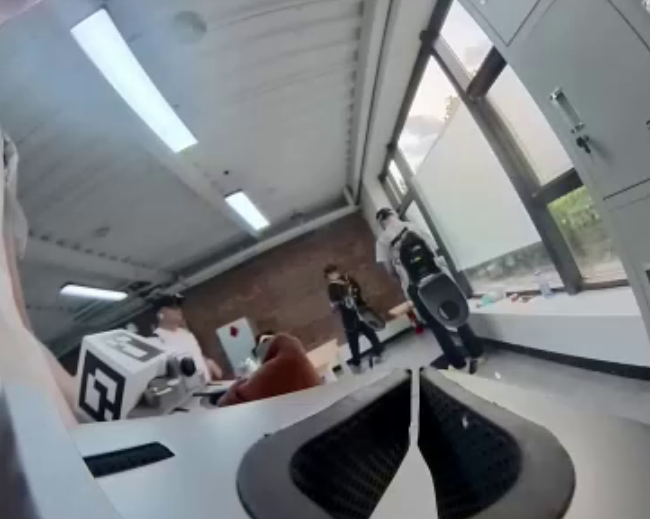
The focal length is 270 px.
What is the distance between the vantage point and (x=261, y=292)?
4396 mm

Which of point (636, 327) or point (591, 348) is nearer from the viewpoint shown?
point (636, 327)

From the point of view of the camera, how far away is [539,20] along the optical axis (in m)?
0.33

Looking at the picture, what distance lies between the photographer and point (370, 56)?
1.87 m

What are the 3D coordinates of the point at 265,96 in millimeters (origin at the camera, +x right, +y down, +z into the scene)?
(-575, -1373, 2191)

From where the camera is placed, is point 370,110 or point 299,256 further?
point 299,256

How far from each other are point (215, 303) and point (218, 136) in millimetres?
2858

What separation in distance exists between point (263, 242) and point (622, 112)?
4.48 meters

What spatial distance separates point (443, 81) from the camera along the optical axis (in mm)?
1736

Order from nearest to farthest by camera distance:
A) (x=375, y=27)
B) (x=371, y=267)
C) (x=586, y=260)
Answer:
1. (x=586, y=260)
2. (x=375, y=27)
3. (x=371, y=267)

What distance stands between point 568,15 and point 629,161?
1.056ft

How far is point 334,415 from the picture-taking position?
78 millimetres

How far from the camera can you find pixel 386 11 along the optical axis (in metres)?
1.45

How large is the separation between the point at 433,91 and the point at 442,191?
1.00 meters

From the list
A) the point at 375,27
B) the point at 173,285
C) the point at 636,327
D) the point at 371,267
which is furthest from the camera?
the point at 173,285

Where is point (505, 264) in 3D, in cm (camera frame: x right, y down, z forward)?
(150.6, 5.9, 196.6)

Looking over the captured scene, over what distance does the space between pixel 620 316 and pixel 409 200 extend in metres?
2.76

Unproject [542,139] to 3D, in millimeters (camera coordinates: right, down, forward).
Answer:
(1138, -656, 1066)

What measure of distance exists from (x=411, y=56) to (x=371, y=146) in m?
1.34

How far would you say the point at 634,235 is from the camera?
321 millimetres

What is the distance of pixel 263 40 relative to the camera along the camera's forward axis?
5.405 feet

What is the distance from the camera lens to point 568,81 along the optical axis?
0.34 metres

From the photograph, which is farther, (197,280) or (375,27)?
(197,280)
